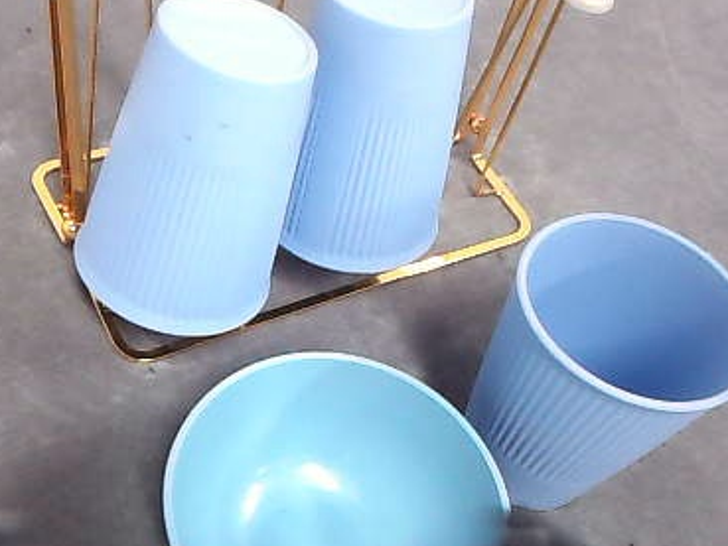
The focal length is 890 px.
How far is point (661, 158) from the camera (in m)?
0.525
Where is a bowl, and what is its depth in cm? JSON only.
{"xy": [338, 505], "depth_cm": 35.6}
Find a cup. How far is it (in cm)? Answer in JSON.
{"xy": [626, 334], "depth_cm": 35.8}
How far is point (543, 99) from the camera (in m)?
0.543
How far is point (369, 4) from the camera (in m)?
0.322
